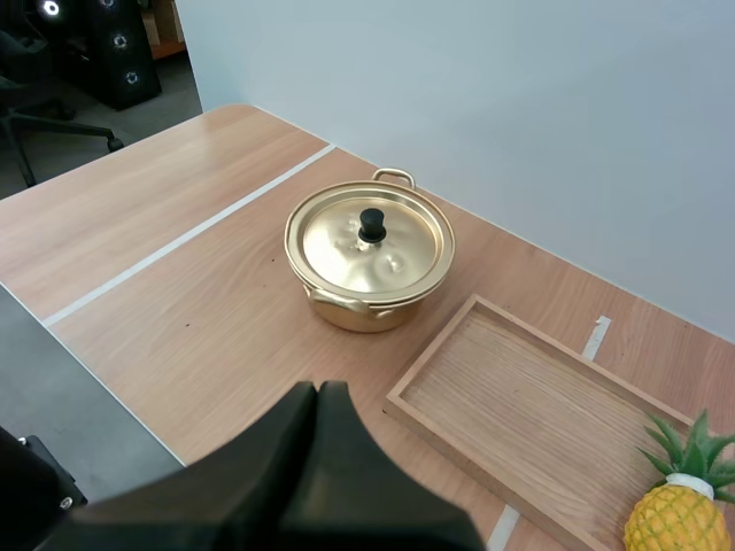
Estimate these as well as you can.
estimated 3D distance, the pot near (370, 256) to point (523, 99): 0.24 m
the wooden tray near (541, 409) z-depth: 0.41 m
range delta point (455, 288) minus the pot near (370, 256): 0.09 m
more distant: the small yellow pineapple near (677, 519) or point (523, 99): Point (523, 99)
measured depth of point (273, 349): 0.44 m
